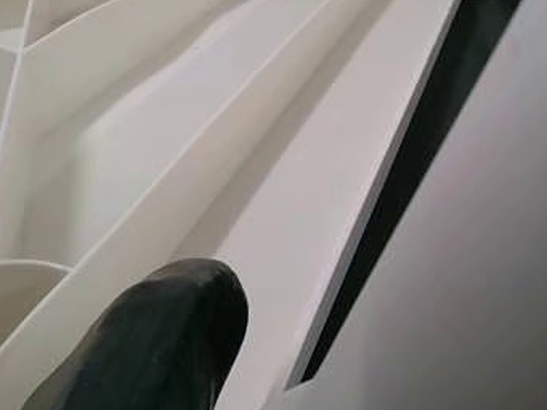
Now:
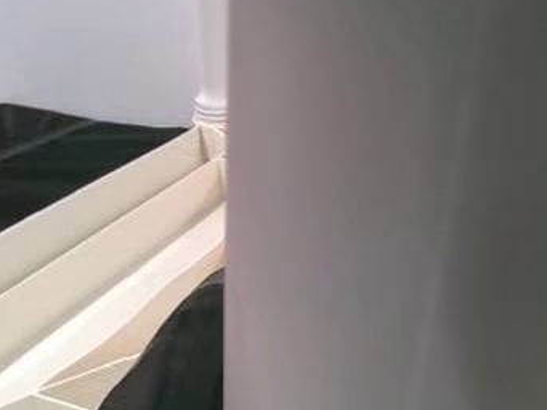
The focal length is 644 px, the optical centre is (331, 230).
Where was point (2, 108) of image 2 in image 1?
out of view
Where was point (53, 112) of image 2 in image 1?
out of view
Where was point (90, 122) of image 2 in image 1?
out of view
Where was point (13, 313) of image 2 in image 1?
out of view
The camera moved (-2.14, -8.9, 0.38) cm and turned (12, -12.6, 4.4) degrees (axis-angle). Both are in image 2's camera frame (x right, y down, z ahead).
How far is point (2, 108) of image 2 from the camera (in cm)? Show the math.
Match in image 1: out of view, so can't triangulate
Depth by eye ≈ 72.9 cm
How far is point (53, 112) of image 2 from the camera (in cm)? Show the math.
Match in image 1: out of view, so can't triangulate
Depth by eye ≈ 69.9 cm
